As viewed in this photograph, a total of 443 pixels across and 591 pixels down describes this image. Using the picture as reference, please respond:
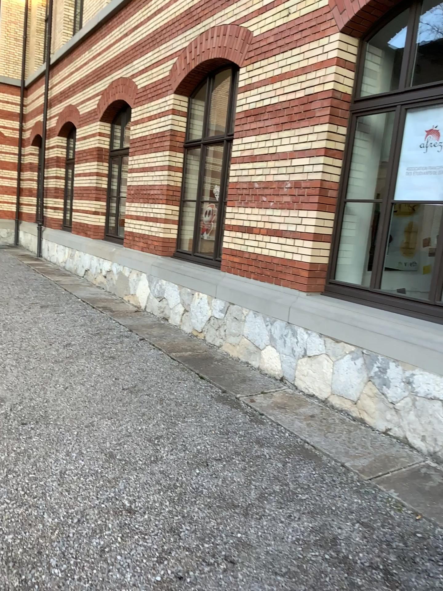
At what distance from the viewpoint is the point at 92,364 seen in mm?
4832

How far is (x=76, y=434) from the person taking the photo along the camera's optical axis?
133 inches

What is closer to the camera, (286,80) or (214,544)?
(214,544)

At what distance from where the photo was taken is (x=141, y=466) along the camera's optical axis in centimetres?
301

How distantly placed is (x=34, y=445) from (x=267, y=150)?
3.44 meters

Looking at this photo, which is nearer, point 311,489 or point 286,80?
point 311,489

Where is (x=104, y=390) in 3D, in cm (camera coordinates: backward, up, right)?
(-422, -87, -101)

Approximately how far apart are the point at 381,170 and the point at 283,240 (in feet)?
3.66

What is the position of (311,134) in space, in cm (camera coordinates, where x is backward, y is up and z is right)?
(-466, 148, 87)

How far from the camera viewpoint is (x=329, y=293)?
15.0 feet

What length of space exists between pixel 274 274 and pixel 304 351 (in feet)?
2.81

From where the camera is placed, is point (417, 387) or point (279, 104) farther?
point (279, 104)

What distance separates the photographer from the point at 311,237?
470cm

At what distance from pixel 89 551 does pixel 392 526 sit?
156 cm

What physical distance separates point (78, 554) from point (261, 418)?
1939 millimetres

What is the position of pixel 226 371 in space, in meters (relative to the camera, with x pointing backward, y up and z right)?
(-4.93, -0.83, 0.06)

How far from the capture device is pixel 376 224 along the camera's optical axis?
14.3 ft

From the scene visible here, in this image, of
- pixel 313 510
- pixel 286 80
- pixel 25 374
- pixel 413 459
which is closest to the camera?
pixel 313 510

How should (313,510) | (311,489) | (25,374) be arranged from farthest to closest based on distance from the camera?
(25,374) → (311,489) → (313,510)

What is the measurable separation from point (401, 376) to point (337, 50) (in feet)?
9.71

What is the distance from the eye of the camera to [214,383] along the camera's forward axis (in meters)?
4.61

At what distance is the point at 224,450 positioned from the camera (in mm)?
3314

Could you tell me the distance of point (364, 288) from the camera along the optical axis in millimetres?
4480
